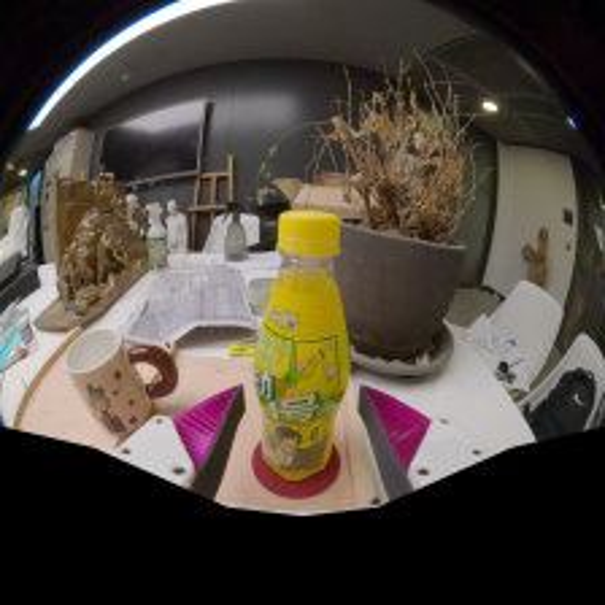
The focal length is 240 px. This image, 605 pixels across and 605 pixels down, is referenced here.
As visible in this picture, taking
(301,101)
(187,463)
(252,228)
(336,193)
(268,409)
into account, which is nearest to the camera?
(187,463)

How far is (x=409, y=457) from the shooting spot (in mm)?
73

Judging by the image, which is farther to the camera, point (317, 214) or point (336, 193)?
point (336, 193)

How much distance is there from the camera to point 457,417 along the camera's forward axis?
249 millimetres

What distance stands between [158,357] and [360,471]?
234 millimetres

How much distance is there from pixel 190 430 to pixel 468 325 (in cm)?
273.5

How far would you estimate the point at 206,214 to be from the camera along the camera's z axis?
85.79 inches

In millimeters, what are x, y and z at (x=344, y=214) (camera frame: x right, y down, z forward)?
(110, -232, 595)

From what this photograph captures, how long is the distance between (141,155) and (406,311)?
9.376ft

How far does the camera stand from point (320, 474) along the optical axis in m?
0.187

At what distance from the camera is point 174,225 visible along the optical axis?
190.0 cm

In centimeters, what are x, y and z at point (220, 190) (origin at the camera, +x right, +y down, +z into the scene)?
(-83.3, -111.9, 208.7)

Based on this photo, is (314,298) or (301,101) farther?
(301,101)

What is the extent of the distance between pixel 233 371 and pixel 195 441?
0.248m

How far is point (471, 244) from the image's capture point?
2.822m

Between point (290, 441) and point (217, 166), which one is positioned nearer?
point (290, 441)

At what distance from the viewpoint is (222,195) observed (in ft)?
6.940

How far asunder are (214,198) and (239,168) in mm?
384

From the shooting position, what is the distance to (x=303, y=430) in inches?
5.54

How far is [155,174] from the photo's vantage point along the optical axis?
183.7cm

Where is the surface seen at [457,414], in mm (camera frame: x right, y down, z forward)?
(221, 161, 253)

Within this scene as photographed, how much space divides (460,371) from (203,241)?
2483 millimetres

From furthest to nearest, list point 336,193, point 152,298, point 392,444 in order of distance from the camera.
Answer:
point 336,193, point 152,298, point 392,444
